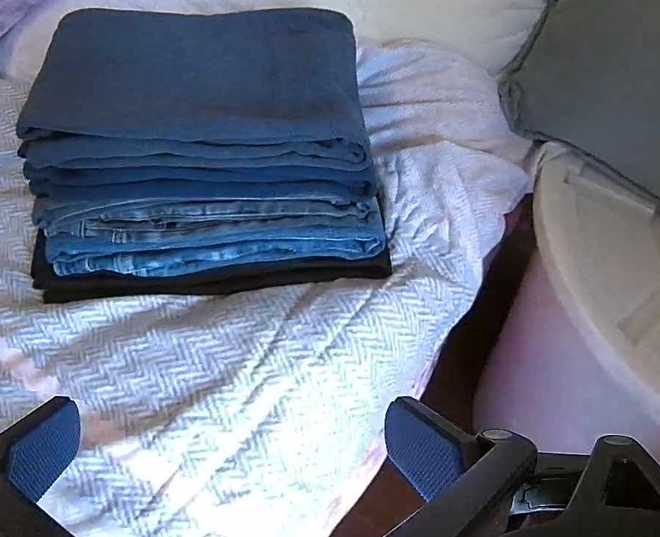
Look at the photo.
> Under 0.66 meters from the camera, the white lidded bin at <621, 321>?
yes
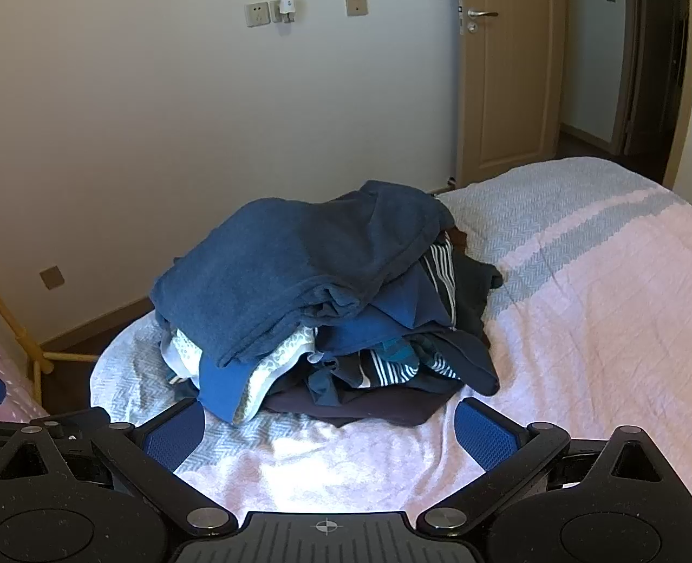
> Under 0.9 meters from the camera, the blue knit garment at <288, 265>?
yes
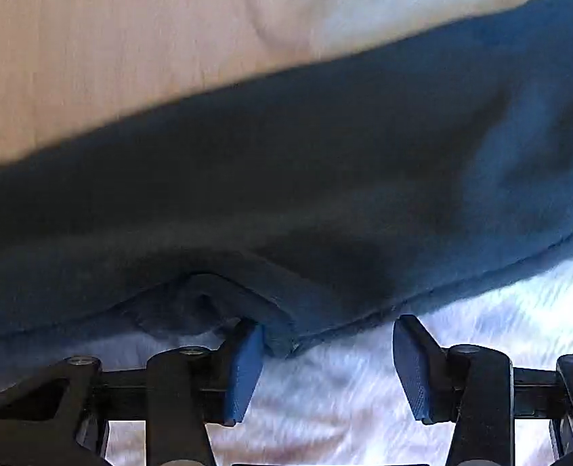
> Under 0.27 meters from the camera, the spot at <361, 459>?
yes
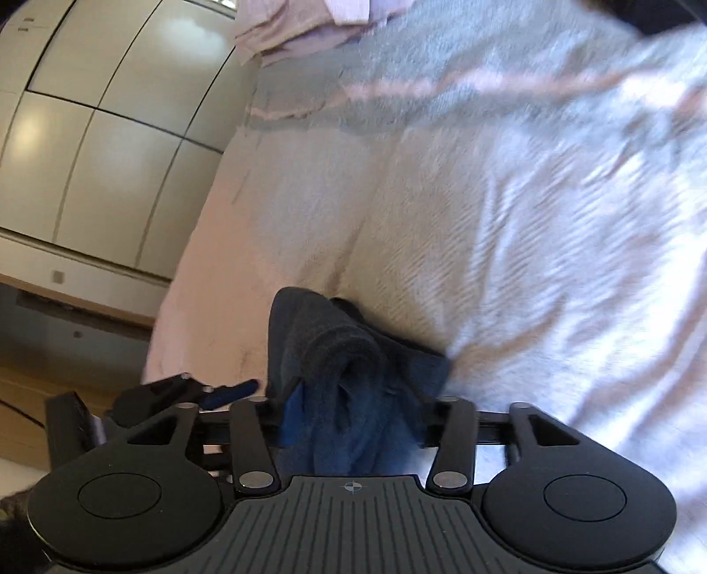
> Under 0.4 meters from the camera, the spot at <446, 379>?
yes
